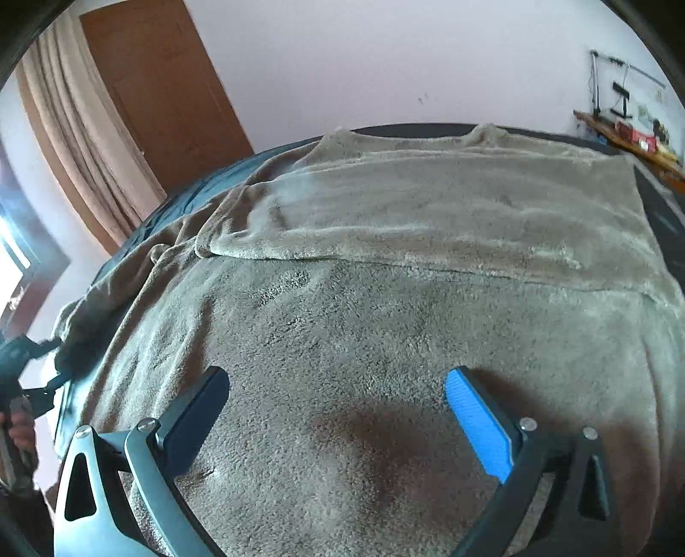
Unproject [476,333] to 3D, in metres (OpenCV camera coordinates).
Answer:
(0.067, 0.021, 0.116)

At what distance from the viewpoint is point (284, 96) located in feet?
4.319

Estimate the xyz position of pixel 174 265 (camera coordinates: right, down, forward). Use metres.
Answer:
(-0.181, -0.028, 0.246)

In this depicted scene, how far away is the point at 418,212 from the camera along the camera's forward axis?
16.6cm

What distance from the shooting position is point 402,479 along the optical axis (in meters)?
0.085

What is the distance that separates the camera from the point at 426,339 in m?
0.122

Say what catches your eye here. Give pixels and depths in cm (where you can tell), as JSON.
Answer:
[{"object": "garment", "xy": [385, 299], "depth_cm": 14.3}, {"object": "brown wooden door", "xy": [163, 89]}]

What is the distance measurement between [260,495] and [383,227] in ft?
0.554

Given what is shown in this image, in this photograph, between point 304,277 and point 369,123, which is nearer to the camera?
point 304,277

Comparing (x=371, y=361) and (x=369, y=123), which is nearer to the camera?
(x=371, y=361)

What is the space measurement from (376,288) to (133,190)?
48.06 inches

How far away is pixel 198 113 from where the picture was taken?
4.034 feet

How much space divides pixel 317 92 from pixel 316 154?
1375mm

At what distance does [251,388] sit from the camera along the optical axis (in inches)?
5.20

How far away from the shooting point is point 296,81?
1216mm

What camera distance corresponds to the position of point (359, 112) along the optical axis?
50.74 inches

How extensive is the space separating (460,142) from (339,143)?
15.3 cm

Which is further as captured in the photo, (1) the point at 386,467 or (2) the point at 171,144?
(2) the point at 171,144
